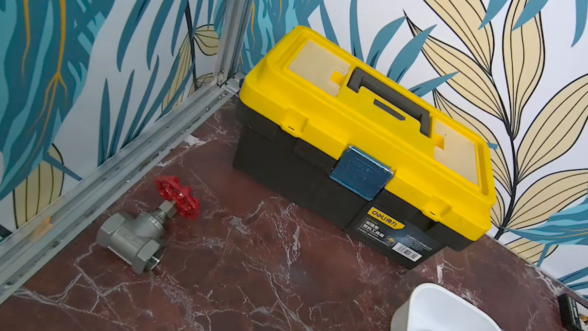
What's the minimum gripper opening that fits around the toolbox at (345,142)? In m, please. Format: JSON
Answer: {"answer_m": 0.216}
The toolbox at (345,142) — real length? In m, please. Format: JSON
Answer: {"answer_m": 0.345}
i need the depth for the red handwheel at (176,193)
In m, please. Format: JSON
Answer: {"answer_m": 0.395}
